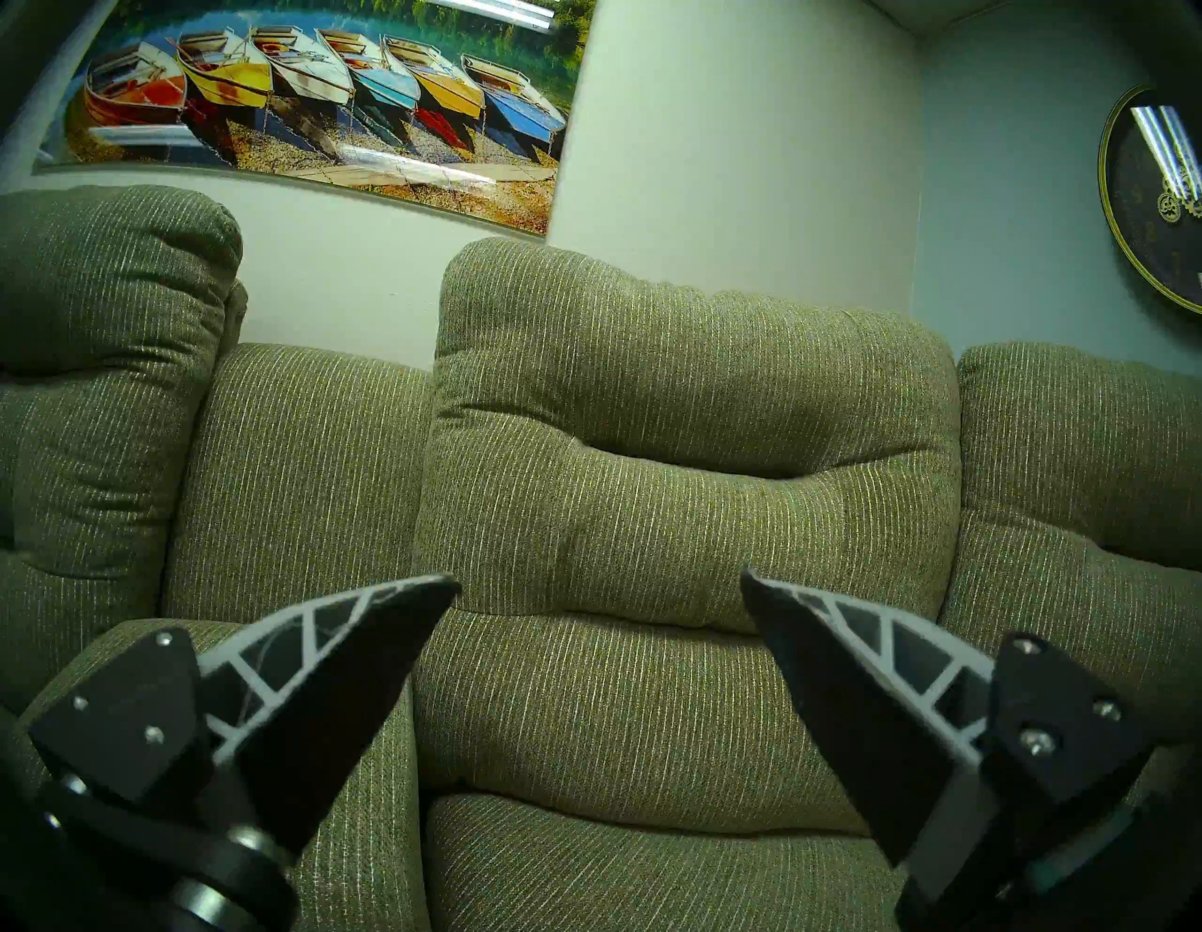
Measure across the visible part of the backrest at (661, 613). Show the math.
True span ≈ 61.6 cm
Endpoints: (624, 821), (720, 294)
Apparent span = √((720 - 624)² + (821 - 294)²) = 536 px
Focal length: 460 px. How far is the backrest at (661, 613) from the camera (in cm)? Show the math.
Depth = focal length × true span / apparent span = 460 × 61.6 / 536 = 52.9 cm
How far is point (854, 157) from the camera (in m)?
1.149
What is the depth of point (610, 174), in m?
0.946
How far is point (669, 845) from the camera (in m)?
0.408
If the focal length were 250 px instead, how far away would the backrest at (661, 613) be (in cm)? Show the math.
Depth = focal length × true span / apparent span = 250 × 61.6 / 536 = 28.7 cm
